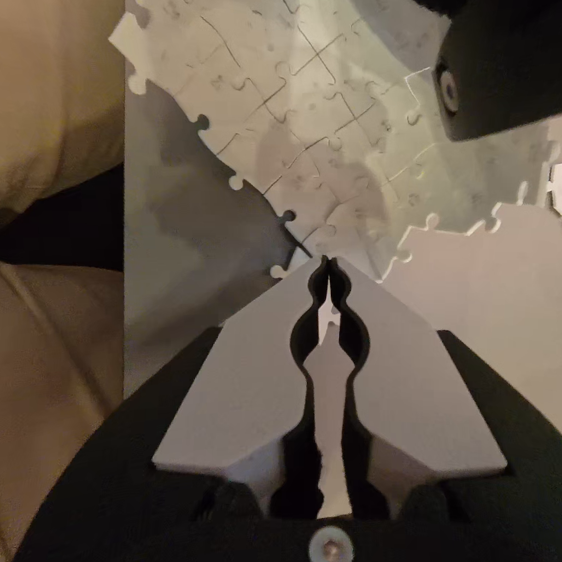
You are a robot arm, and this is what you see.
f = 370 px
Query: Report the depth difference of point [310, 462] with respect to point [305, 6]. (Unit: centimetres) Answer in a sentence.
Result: Subtracting the depth of point [305, 6] from that of point [310, 462] gives 2.3 cm.
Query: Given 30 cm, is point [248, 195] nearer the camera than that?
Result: yes
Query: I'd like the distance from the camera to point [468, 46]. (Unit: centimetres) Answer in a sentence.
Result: Relative to the camera, point [468, 46] sits at a depth of 4.4 cm.
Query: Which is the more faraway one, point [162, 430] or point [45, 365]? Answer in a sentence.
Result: Looking at point [162, 430] and point [45, 365], the one further back is point [45, 365].
